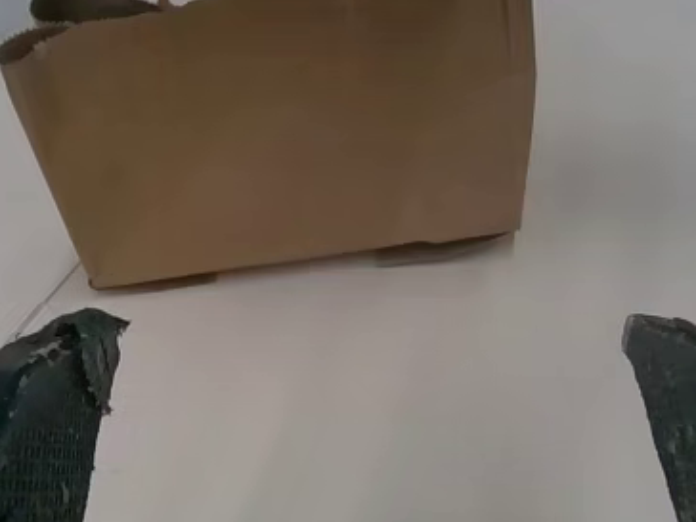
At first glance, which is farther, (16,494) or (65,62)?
(65,62)

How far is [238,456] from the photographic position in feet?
0.89

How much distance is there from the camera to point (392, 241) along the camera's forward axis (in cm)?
33.3

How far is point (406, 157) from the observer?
31.1cm

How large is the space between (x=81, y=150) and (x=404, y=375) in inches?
6.17

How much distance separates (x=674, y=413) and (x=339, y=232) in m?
0.24

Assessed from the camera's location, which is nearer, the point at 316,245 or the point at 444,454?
the point at 444,454

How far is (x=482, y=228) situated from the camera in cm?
33.0

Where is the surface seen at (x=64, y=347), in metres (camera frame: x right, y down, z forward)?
(-0.033, 0.010, 0.085)

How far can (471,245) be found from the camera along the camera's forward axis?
342mm

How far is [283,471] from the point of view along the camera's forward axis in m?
0.26

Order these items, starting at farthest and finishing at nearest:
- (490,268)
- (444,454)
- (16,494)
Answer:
(490,268), (444,454), (16,494)

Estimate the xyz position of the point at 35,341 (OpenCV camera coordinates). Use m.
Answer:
(-0.036, 0.009, 0.085)

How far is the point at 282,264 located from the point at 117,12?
131mm

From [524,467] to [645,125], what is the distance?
0.22 metres

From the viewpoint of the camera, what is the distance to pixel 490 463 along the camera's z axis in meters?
0.26

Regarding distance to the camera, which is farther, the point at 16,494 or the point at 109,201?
the point at 109,201

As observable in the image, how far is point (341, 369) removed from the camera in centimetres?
29.6

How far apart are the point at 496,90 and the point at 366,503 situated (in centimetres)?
16.4

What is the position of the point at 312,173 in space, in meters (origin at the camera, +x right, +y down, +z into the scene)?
(-0.015, -0.036, 0.312)

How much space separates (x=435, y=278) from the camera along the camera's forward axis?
329 millimetres

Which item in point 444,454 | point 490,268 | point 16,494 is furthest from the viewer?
point 490,268
